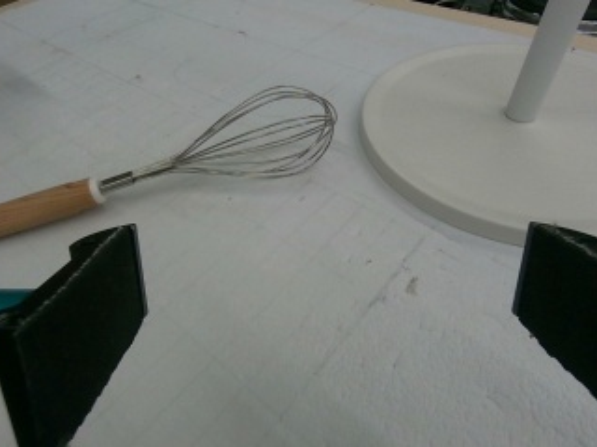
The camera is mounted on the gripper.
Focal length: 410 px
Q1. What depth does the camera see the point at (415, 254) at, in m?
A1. 0.211 m

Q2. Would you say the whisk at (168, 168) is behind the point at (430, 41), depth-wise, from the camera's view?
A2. nope

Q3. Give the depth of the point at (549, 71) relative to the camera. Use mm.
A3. 244 mm

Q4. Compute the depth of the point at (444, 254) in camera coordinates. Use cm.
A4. 21.0 cm

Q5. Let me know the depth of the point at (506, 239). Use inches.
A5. 8.4 in

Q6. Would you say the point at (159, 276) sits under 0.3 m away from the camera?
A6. yep

